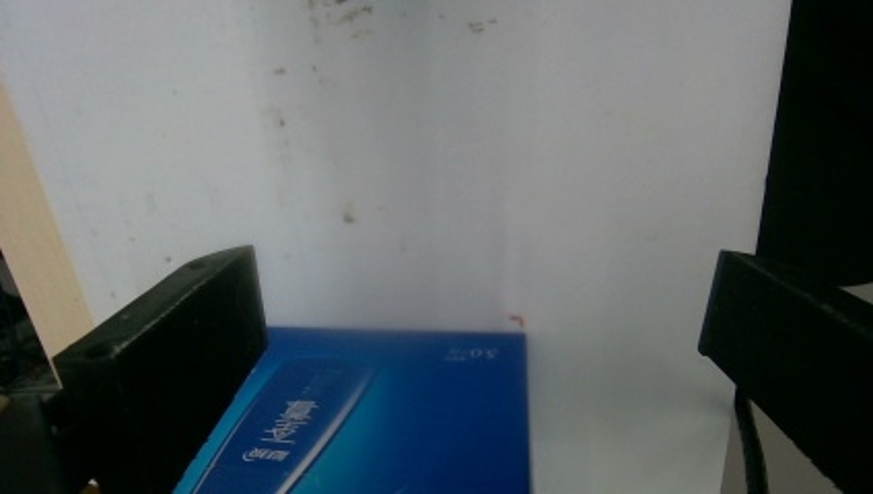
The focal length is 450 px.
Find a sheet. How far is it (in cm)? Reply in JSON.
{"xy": [433, 155], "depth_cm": 28.5}
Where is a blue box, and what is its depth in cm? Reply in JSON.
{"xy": [381, 410], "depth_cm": 24.5}
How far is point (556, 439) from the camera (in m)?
0.340
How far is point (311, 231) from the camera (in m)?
0.316
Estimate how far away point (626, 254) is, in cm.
28.5
